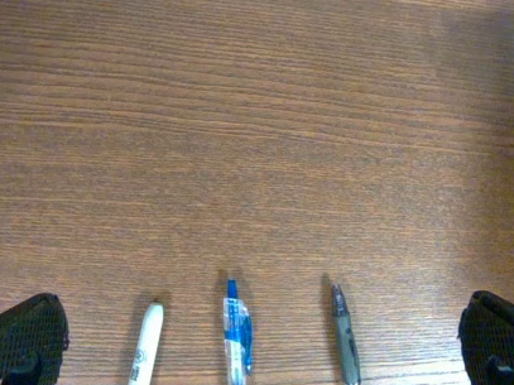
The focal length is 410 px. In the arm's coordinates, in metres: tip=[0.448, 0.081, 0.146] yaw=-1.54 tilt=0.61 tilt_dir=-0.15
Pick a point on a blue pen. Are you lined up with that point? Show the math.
Blue pen: pixel (236, 314)
Spot straight below the gripper: (235, 262)
Gap right in the image: about 0.001 m
Gap up in the image: about -0.029 m
Image right, in the arm's axes = (cos(yaw), sin(yaw)) = (cos(-1.54), sin(-1.54)) = (0.031, -1.000)
Image up, in the arm's axes = (-sin(yaw), cos(yaw)) = (1.000, 0.031)
Move = gap right * image right + gap up * image up = 0.001 * (0.031, -1.000) + (-0.029) * (1.000, 0.031) = (-0.029, -0.002) m
New position = tip + move = (0.448, 0.081) + (-0.029, -0.002) = (0.419, 0.079) m
Distance to move = sqrt((-0.029)^2 + (-0.002)^2) = 0.029 m
Lined up (within 0.02 m)? 0.029 >= 0.02, so no
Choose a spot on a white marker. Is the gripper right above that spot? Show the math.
White marker: pixel (152, 319)
Spot straight below the gripper: (235, 262)
Gap right in the image: about -0.046 m
Gap up in the image: about -0.033 m
Image right, in the arm's axes = (cos(yaw), sin(yaw)) = (cos(-1.54), sin(-1.54)) = (0.031, -1.000)
Image up, in the arm's axes = (-sin(yaw), cos(yaw)) = (1.000, 0.031)
Move = gap right * image right + gap up * image up = -0.046 * (0.031, -1.000) + (-0.033) * (1.000, 0.031) = (-0.034, 0.045) m
New position = tip + move = (0.448, 0.081) + (-0.034, 0.045) = (0.414, 0.126) m
Distance to move = sqrt((-0.034)^2 + 0.045^2) = 0.056 m
Lined up (within 0.02 m)? 0.056 >= 0.02, so no
